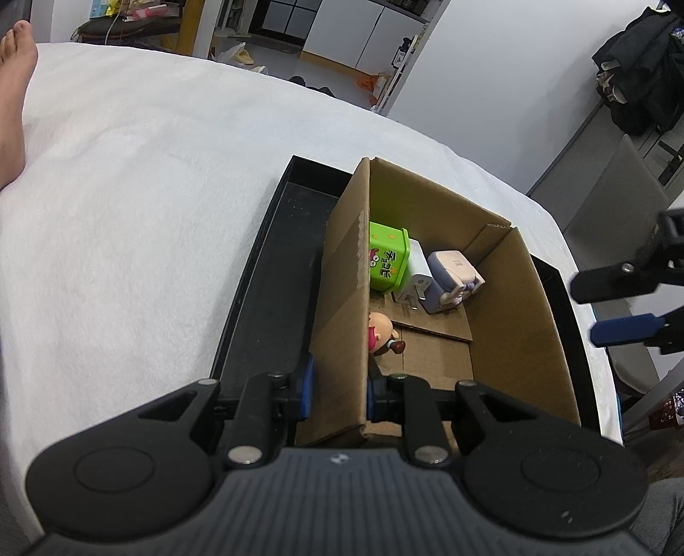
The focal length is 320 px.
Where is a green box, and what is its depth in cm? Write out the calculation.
Pixel: (390, 248)
Edge pixels: (389, 292), (390, 227)
Apparent size = √((390 - 389)² + (292 - 227)²) = 65 px
Real size ≈ 5.0 cm
Distance = focal length · real size / apparent size = 320 · 5.0 / 65 = 24.6 cm
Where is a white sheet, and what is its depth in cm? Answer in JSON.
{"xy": [131, 217], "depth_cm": 24.1}
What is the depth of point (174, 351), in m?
0.192
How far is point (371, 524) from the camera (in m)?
0.040
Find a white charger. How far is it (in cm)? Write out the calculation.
Pixel: (417, 279)
Edge pixels: (407, 304), (423, 252)
Apparent size = √((423 - 407)² + (304 - 252)²) = 54 px
Real size ≈ 4.5 cm
Distance = focal length · real size / apparent size = 320 · 4.5 / 54 = 26.7 cm
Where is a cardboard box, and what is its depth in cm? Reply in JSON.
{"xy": [502, 340], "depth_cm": 23.4}
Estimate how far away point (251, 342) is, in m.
0.213
